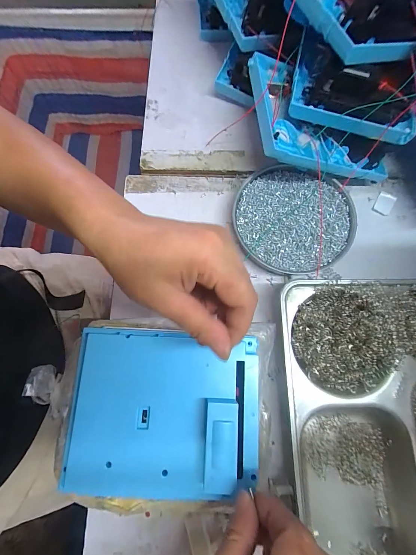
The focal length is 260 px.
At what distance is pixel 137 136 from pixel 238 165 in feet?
3.402

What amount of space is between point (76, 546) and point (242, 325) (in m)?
0.737

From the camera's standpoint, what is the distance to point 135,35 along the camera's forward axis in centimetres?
80.1

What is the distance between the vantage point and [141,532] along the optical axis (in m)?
0.246

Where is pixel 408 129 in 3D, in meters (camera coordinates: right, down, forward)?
(0.203, -0.150, 0.265)

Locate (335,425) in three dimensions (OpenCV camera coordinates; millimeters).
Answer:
(125, 146, 258)

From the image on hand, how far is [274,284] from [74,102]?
119.7cm

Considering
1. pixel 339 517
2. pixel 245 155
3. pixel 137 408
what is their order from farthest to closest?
1. pixel 245 155
2. pixel 339 517
3. pixel 137 408

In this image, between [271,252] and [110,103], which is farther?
[110,103]

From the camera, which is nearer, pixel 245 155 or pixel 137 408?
pixel 137 408

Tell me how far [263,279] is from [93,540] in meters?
0.302

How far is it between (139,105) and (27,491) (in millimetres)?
1197

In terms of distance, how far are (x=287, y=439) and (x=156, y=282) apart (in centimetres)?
23.7

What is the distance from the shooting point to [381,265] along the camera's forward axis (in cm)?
30.1

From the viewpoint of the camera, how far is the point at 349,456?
0.251 metres

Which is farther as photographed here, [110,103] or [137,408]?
[110,103]

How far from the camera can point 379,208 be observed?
32.3cm

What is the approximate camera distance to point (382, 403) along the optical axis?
0.768 ft

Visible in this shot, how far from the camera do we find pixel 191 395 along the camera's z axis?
218 millimetres

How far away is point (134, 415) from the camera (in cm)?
21.4

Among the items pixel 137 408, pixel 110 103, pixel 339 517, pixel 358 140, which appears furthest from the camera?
pixel 110 103

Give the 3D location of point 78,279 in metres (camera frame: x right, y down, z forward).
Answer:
(-0.179, 0.003, 0.361)

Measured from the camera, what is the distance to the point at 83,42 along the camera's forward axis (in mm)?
838
